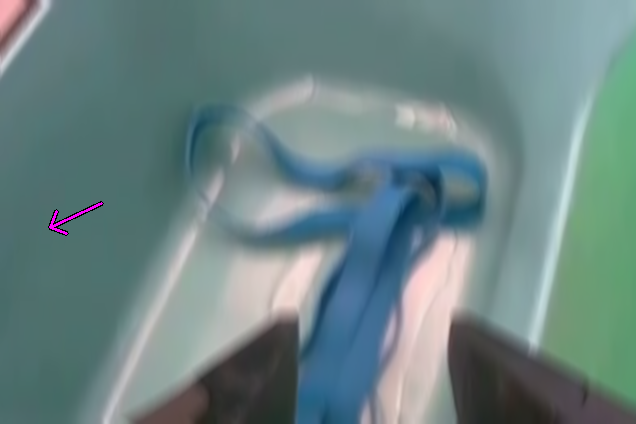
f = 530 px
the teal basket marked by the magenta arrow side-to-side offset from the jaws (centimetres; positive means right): -11
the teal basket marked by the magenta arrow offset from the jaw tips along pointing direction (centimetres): 9
